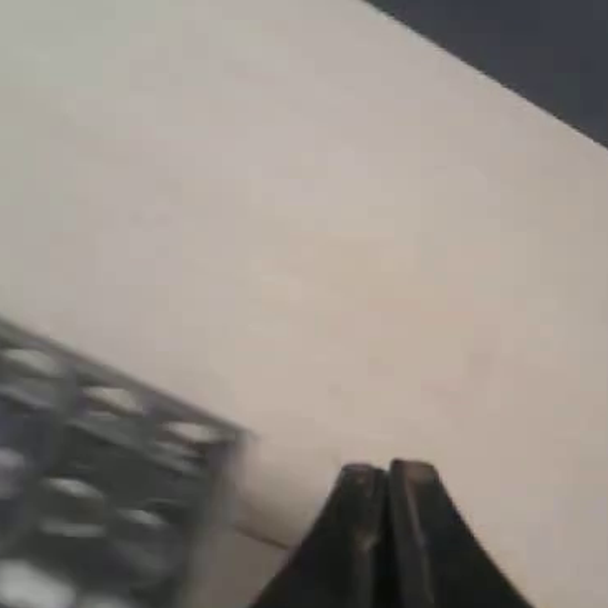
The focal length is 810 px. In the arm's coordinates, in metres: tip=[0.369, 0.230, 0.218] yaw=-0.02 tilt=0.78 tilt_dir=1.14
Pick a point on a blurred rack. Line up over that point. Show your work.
Blurred rack: pixel (148, 456)
Spot straight below the gripper: (196, 558)
Gap right in the picture ≈ -0.019 m
Gap up in the picture ≈ 0.031 m
Picture right, in the arm's axes = (cos(yaw), sin(yaw)) = (cos(-0.02), sin(-0.02)) = (1.000, -0.020)
Picture up, in the arm's axes = (-sin(yaw), cos(yaw)) = (0.020, 1.000)
Move = gap right × picture right + gap up × picture up = -0.019 × (1.000, -0.020) + 0.031 × (0.020, 1.000) = (-0.018, 0.031) m
Target = tip + move = (0.369, 0.230) + (-0.018, 0.031) = (0.351, 0.261) m
Length of the move = √((-0.018)² + 0.031²) = 0.036 m
Lined up to begin with (within 0.02 m)? 0.036 ≥ 0.02, so no
